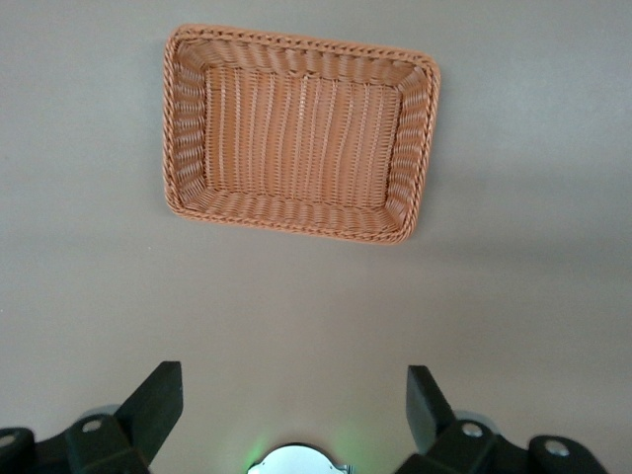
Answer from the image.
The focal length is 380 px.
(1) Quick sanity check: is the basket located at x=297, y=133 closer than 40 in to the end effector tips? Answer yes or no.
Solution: yes
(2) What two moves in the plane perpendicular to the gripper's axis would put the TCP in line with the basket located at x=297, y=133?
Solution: left: 0.8 in, up: 7.1 in
